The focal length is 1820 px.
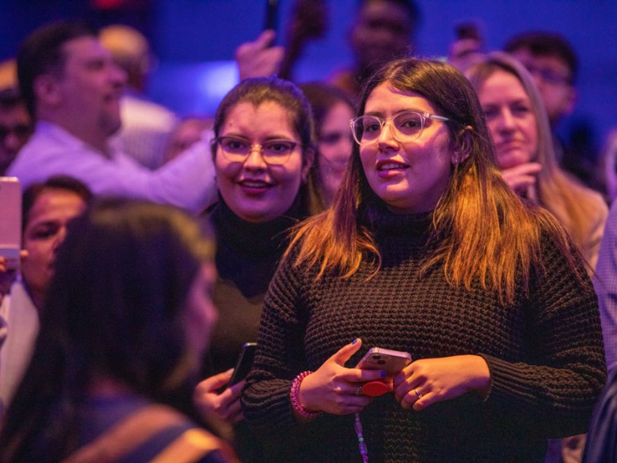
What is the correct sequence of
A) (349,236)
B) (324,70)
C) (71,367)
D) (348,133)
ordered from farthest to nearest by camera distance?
(324,70) > (348,133) > (349,236) > (71,367)

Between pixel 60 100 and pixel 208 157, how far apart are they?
1.16m

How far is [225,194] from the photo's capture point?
18.7 feet

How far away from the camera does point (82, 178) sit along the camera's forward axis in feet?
24.5

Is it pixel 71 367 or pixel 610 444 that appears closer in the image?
pixel 71 367

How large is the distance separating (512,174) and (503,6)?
744cm

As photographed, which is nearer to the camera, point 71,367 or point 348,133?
point 71,367

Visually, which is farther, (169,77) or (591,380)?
(169,77)

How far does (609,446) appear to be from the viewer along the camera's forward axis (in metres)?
4.19

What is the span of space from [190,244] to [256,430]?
1.50 m

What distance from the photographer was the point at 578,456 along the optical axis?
558 centimetres

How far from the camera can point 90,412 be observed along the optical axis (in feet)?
10.3

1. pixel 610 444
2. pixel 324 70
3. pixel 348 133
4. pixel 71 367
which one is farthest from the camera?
pixel 324 70

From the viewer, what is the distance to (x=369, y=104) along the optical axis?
4.99 m

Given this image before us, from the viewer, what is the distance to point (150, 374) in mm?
3266

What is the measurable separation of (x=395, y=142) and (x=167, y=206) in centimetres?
147

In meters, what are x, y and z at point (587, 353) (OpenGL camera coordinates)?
(0.68, -0.30, -4.42)

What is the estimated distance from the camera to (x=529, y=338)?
4.61 meters

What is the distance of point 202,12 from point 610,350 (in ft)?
32.2

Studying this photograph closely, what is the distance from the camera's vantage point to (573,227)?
6305 millimetres

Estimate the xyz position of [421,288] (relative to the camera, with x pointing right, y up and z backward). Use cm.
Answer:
(28, -14, -457)

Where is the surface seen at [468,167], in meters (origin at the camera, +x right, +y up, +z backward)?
(0.43, 0.17, -4.93)

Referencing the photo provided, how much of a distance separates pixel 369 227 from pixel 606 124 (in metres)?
9.21
